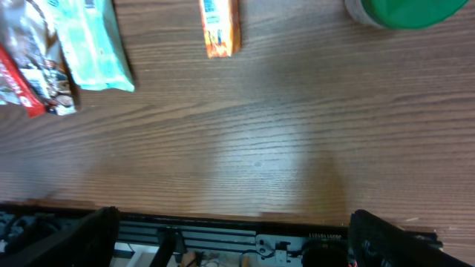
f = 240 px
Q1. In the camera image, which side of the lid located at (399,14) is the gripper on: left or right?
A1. left

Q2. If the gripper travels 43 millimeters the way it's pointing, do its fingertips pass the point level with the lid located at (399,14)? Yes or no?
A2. no

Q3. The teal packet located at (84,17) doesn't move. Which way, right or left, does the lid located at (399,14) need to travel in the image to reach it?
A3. left

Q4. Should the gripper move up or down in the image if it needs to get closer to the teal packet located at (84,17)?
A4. up

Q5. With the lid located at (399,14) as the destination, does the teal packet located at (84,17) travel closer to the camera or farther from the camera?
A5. closer

